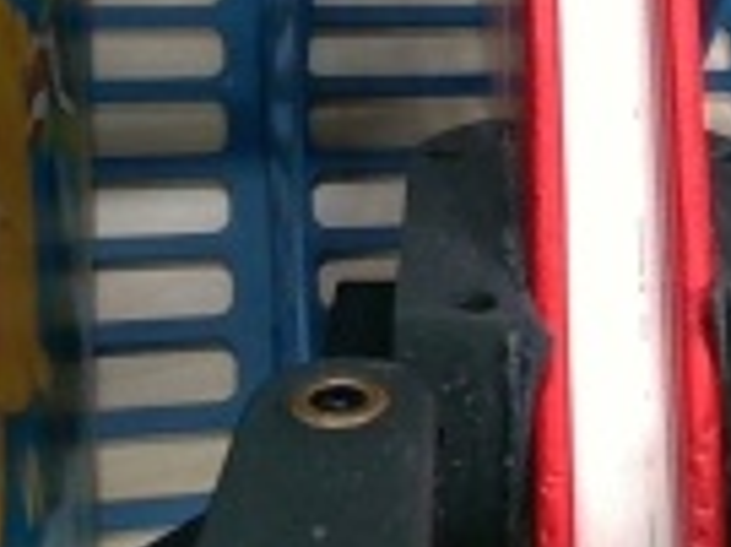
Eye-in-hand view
Q: i need the depth for point 365,511
A: roughly 6.6 cm
Q: point 289,62 vs point 381,89, which is further away
A: point 381,89
Q: distance from camera to point 674,435?
A: roughly 8.5 cm
Q: Estimate the camera's range to point 121,203.
A: roughly 33.7 cm
Q: What's the camera's distance to point 419,29?
A: roughly 36.1 cm
